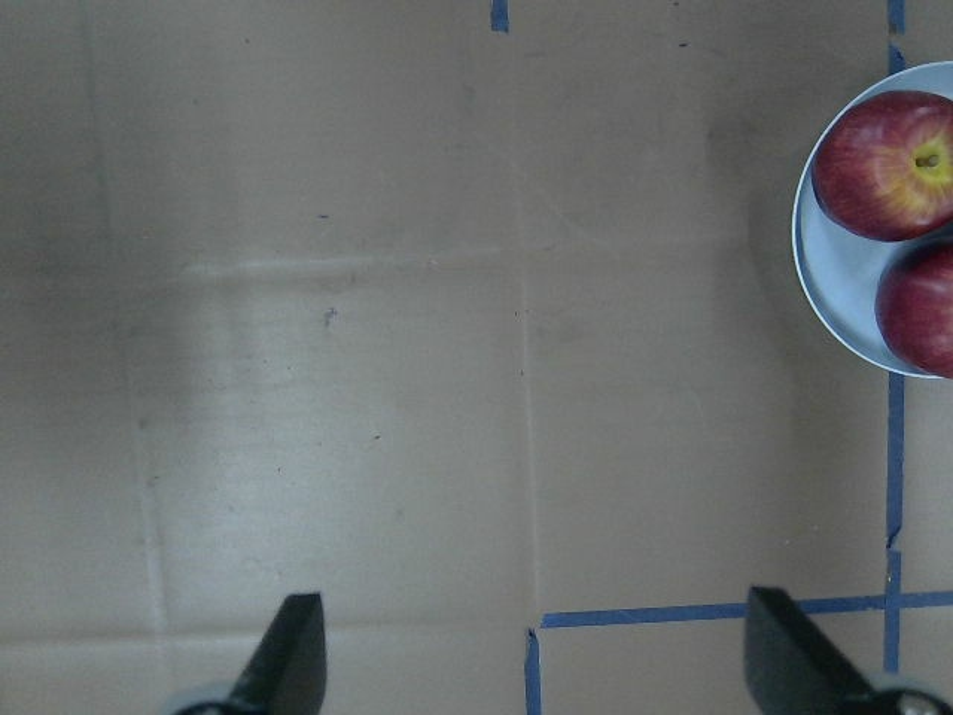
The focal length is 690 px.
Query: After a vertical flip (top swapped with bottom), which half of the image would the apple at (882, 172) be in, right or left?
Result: right
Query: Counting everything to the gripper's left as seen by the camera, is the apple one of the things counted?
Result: no
